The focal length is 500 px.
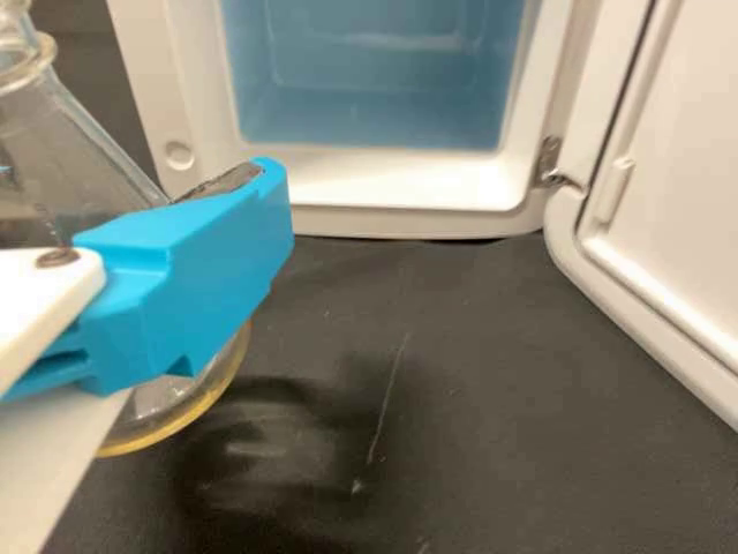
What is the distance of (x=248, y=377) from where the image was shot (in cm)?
26.1

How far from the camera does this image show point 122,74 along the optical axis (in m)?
0.61

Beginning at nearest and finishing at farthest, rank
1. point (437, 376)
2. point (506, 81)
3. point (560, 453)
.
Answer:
point (560, 453) → point (437, 376) → point (506, 81)

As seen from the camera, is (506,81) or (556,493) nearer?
(556,493)

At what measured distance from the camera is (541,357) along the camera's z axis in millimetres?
270

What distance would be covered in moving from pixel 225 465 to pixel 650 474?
186mm

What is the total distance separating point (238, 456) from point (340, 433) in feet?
0.15

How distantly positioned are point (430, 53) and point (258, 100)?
0.17 metres

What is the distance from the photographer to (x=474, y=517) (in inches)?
8.11

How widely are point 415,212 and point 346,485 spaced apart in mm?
184

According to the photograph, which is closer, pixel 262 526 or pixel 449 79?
pixel 262 526

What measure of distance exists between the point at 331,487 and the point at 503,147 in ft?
0.90

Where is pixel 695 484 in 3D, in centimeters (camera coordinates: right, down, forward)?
(14.1, 8.8, 21.6)

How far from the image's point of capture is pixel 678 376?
0.845ft

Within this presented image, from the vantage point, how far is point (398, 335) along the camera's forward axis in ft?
0.93

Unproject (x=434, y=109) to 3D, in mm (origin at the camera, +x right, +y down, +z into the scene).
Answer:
(62, -151, 452)

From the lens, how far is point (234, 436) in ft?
0.77

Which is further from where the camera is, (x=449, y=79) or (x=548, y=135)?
(x=449, y=79)

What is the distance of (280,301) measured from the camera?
305 millimetres

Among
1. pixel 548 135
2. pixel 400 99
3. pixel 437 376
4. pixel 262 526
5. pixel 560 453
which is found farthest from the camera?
pixel 400 99

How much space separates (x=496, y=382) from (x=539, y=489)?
57 millimetres

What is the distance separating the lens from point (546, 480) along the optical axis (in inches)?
8.58

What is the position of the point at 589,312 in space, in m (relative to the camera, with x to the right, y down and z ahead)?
(0.132, 0.020, 0.296)
